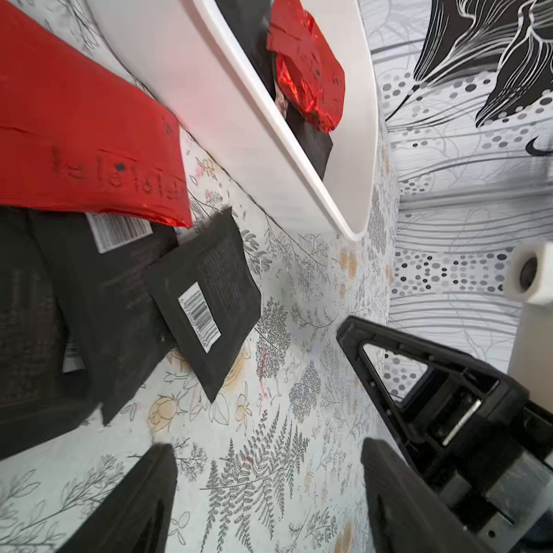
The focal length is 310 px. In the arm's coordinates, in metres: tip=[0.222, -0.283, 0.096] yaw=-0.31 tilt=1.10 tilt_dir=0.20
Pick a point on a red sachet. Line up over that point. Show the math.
Red sachet: at (69, 143)
Spot straight below the gripper: (126, 408)
Gap right in the image ≈ -0.027 m
Gap up in the image ≈ 0.090 m
Image right, in the arm's axes = (cos(yaw), sin(yaw)) = (cos(-0.31), sin(-0.31)) = (0.952, -0.305)
Image up, in the arm's axes = (-sin(yaw), cos(yaw)) = (0.305, 0.952)
Move = gap right × image right + gap up × image up = -0.027 × (0.952, -0.305) + 0.090 × (0.305, 0.952) = (0.002, 0.094) m
Target = tip + move = (0.222, -0.283) + (0.002, 0.094) = (0.224, -0.189) m
Distance to move = √(0.002² + 0.094²) = 0.094 m
Lined up already (within 0.02 m)? 0.094 ≥ 0.02, so no
